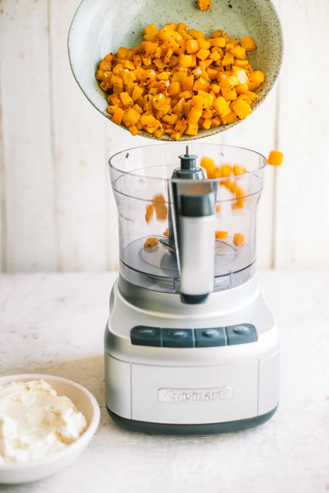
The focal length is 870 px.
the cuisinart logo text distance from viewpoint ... 881 millimetres
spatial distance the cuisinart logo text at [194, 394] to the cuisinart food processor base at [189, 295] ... 109 millimetres
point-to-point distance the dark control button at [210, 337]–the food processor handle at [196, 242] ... 113 millimetres
